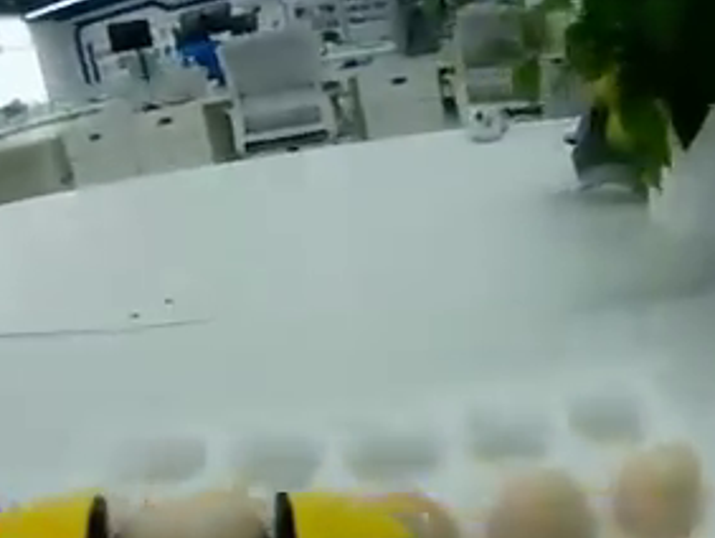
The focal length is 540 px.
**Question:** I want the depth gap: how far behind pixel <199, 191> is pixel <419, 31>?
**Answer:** 223.0 centimeters

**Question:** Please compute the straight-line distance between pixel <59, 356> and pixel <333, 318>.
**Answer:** 22.1 centimeters

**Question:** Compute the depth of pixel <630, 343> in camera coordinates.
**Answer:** 32.2 centimeters

